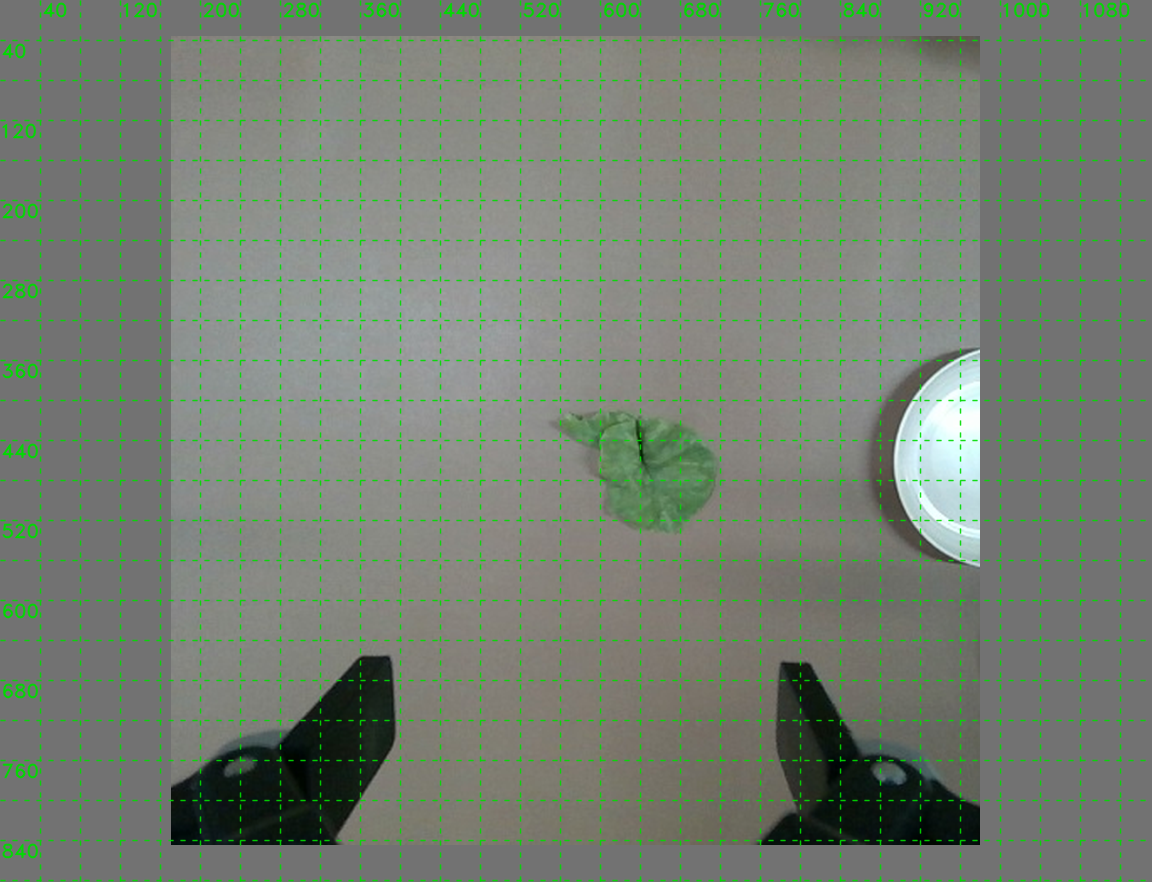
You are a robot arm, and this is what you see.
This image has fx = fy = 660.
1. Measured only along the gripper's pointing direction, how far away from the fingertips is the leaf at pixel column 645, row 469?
Roughly 16.6 inches
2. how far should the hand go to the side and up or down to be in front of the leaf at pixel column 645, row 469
Right by 1.0 inches and up by 0.2 inches
